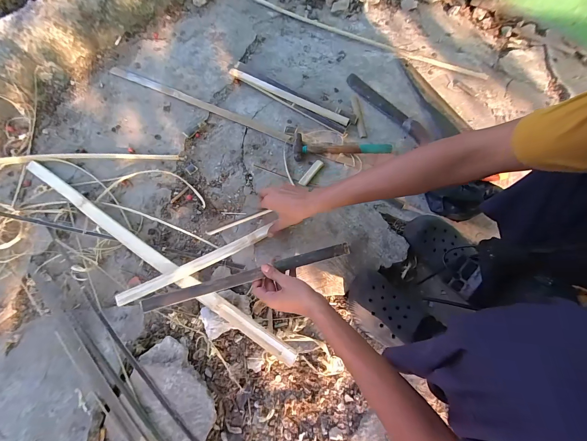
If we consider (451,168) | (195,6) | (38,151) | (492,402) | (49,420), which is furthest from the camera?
(195,6)

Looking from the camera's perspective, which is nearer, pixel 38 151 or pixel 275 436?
pixel 275 436

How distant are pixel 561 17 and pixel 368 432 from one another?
57.47 inches

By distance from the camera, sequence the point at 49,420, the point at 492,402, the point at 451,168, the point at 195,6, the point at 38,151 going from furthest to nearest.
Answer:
1. the point at 195,6
2. the point at 38,151
3. the point at 49,420
4. the point at 451,168
5. the point at 492,402

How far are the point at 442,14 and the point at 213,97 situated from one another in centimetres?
94.6

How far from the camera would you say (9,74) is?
78.1 centimetres

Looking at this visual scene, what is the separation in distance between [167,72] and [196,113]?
8.35 inches

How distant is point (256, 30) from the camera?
3.193 feet

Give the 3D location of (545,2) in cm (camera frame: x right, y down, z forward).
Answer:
(88.7, -76.7, 91.6)

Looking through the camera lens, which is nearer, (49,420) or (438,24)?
(49,420)

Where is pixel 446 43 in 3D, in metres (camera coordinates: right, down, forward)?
(0.574, -0.664, 0.975)

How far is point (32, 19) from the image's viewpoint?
2.696ft

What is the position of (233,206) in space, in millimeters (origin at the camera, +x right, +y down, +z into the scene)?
(-164, -39, 713)

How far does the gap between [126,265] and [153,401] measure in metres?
0.314

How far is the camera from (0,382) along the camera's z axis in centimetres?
54.7

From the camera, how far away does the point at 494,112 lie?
0.857 metres

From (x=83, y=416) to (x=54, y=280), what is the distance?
31.7 centimetres

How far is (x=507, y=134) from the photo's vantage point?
0.331 metres

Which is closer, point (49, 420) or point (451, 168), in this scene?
point (451, 168)

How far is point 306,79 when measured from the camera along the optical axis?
0.895 meters

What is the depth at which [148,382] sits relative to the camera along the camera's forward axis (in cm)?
53.4

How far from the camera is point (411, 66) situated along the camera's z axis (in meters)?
0.919

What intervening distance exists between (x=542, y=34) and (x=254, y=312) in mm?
1418
